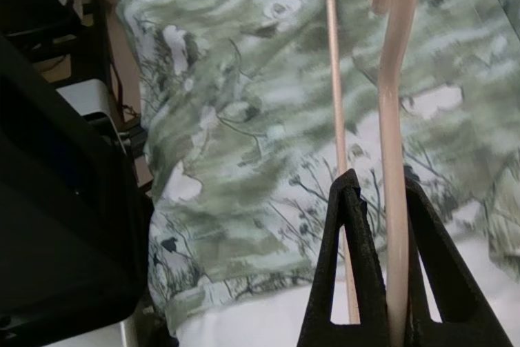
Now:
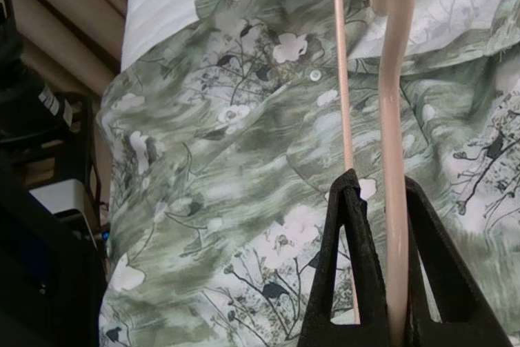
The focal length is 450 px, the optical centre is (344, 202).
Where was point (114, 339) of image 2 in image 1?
[171, 249]
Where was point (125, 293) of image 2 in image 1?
[182, 203]
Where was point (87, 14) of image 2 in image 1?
out of view
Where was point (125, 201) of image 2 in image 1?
[164, 105]
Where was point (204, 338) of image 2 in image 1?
[272, 251]
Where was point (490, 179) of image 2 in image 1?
out of view
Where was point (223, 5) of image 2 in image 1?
out of view
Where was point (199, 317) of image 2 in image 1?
[265, 229]
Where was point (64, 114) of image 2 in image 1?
[74, 4]
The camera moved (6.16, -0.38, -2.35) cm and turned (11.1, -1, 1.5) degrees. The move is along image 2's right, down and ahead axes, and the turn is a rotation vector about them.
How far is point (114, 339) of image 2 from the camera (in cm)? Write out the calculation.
Match in image 1: (171, 249)
Lens distortion: small
Without the rotation = (171, 249) rotated by (-11.1, 1, -1.5) degrees = (176, 344)
Parallax in x = 176 - 114 = 62 px
Pixels from centre = 176 - 344 = -168 px
Depth = (focal length · move right - pixels from centre · move ahead) / parallax = (450 · 6.16 - (-168) · (-2.35)) / 62 = (2772 - 394.8) / 62 = 2377.2 / 62 = 38.3 cm
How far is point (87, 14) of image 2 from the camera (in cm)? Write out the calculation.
Match in image 1: out of view, so can't triangulate
Estimated depth ≈ 131.7 cm
